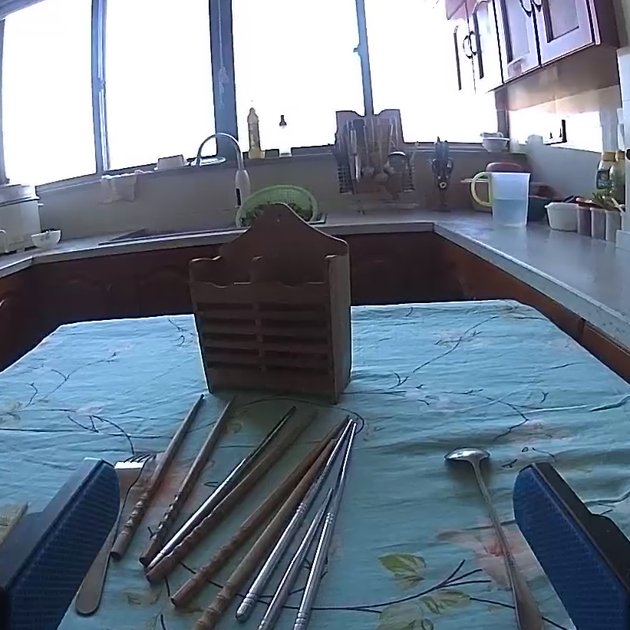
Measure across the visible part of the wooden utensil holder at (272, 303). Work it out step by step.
Physical span ≈ 18.2 cm
Opposite edges: (268, 206), (271, 391)
Span in the image = √((271 − 268)² + (391 − 206)²) = 185 px
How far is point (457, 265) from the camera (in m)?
1.153
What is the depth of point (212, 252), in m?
1.482
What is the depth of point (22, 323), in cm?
144.1
